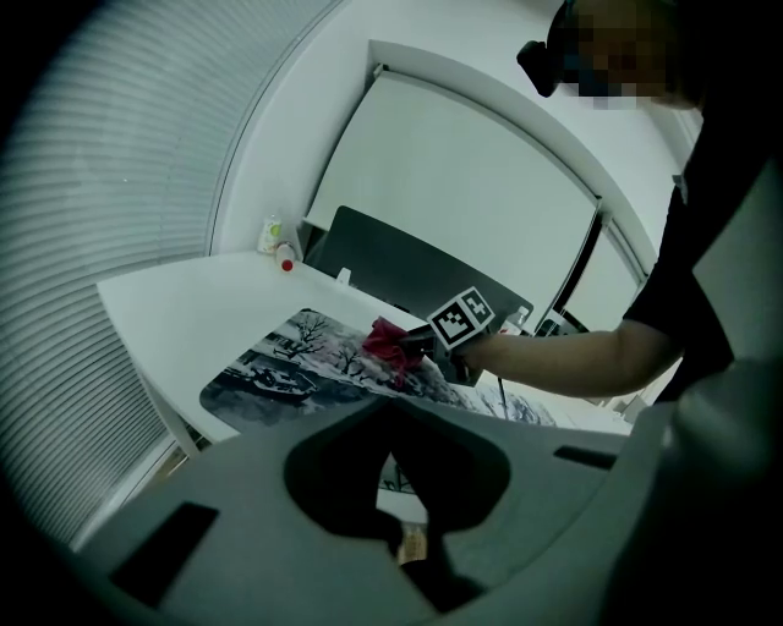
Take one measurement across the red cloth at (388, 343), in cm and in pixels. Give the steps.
Actual span: about 12.0 cm
Edge pixels: (373, 326), (410, 368)
Span in pixels = sqrt((410 - 373)^2 + (368 - 326)^2) = 56 px
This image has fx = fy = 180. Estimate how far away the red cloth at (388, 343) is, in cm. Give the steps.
Distance = focal length * actual span / span in pixels = 180 * 12.0 / 56 = 38.6 cm
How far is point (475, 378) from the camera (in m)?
0.318
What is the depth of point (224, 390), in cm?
16.7
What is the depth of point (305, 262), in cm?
107.6
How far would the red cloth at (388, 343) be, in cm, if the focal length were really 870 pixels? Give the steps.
Distance = focal length * actual span / span in pixels = 870 * 12.0 / 56 = 186.4 cm
